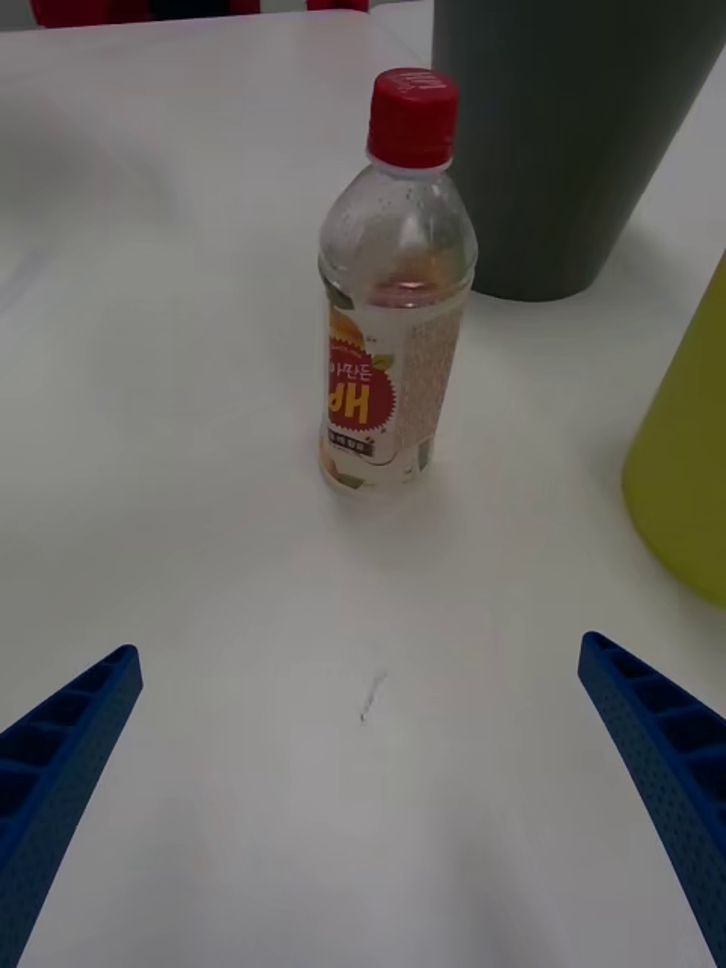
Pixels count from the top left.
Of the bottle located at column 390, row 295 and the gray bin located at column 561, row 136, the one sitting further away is the gray bin.
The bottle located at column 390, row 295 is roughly 6.2 cm across.
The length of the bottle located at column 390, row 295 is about 19.3 cm.
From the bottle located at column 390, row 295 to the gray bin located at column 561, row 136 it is 21.5 cm.
